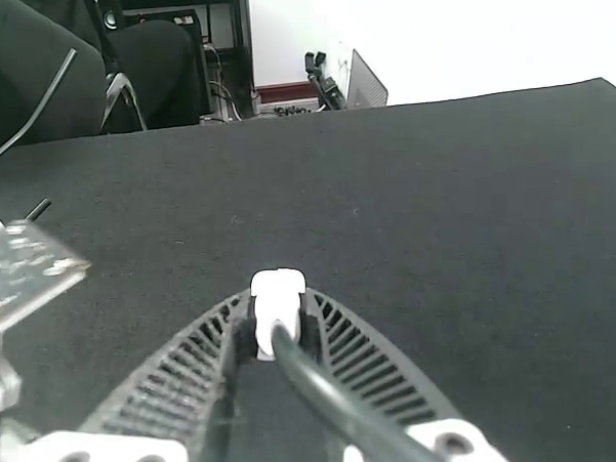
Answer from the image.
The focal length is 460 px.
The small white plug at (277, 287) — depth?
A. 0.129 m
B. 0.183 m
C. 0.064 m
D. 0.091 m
A
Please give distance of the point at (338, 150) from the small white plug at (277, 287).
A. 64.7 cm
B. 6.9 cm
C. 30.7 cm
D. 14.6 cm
C
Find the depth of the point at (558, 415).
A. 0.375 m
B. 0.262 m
B
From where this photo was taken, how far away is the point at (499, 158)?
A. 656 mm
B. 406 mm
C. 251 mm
B
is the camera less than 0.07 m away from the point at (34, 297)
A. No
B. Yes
A
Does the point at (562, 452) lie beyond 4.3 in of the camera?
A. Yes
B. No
A
